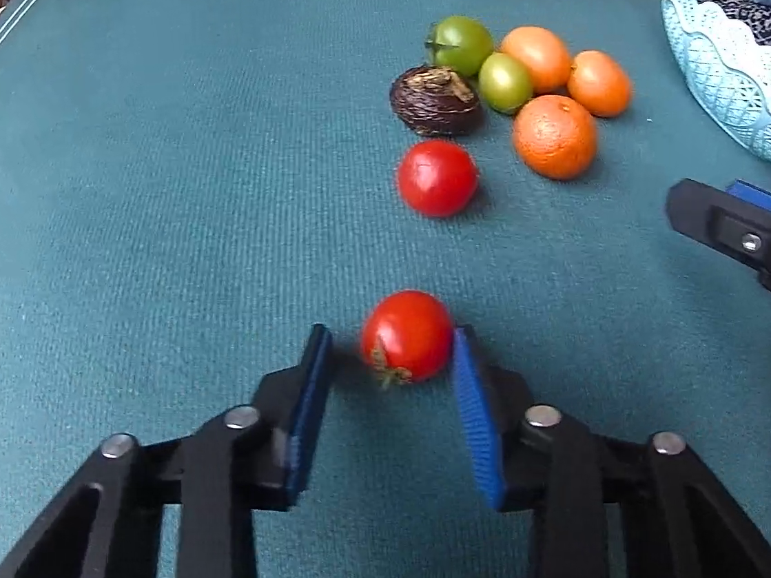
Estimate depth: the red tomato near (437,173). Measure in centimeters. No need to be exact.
15 centimeters
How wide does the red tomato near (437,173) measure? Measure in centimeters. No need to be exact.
3 centimeters
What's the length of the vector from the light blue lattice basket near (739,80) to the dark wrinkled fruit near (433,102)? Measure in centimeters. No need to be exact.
20 centimeters
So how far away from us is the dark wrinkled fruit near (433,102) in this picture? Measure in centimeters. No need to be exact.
18 centimeters
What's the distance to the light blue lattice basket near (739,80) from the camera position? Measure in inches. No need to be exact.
7 inches
